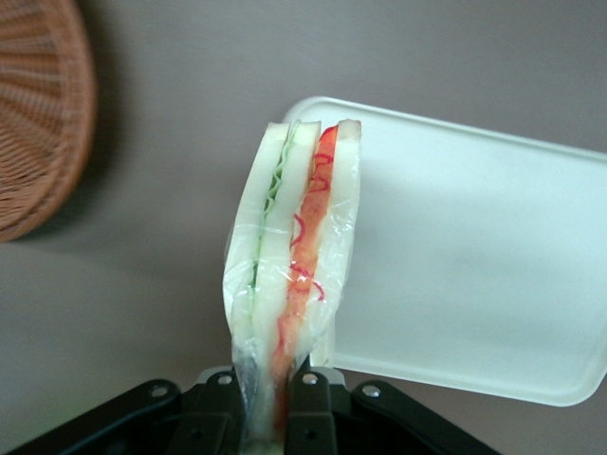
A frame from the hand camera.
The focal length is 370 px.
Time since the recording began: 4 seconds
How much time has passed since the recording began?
4 seconds

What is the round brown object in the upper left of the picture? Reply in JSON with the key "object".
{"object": "wicker basket"}

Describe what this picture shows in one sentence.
A black gripper holds a sandwich in clear wrapping over a grey surface, with a white tray on the right and part of a wicker basket at the upper left.

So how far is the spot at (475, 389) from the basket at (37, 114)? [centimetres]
51 cm

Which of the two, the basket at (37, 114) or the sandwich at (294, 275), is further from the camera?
the basket

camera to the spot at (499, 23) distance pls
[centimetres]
29 cm

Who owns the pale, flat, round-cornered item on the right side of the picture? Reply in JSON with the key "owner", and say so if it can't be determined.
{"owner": "cannot be determined from the photo"}

